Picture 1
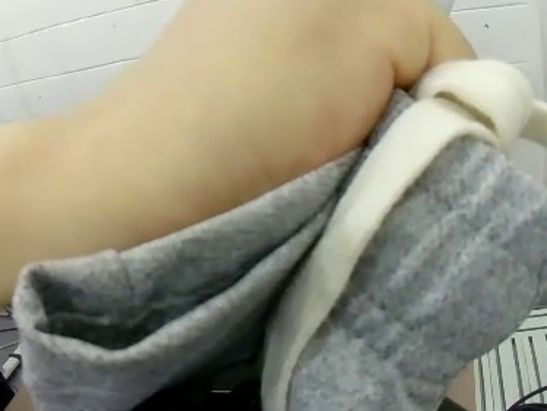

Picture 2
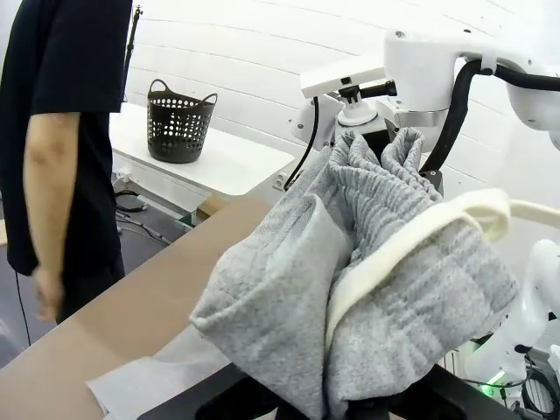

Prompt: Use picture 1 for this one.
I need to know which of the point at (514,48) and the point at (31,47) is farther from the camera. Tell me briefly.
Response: Farther: the point at (31,47)

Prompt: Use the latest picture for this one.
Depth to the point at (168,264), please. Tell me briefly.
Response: It's 0.57 meters away.

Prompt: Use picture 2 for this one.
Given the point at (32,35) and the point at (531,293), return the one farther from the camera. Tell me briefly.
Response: The point at (531,293) is further away.

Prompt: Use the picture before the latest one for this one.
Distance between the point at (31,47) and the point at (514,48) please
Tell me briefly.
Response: approx 1.77 meters

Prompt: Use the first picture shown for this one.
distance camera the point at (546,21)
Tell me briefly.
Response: The point at (546,21) sits about 1.47 meters away.

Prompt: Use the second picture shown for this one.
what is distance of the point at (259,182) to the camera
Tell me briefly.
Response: I'd estimate 1.03 meters.

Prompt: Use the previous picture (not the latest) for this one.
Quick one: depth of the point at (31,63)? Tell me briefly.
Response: I'd say 1.88 meters.

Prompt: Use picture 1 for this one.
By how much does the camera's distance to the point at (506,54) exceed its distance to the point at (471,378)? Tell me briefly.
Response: 0.99 meters.

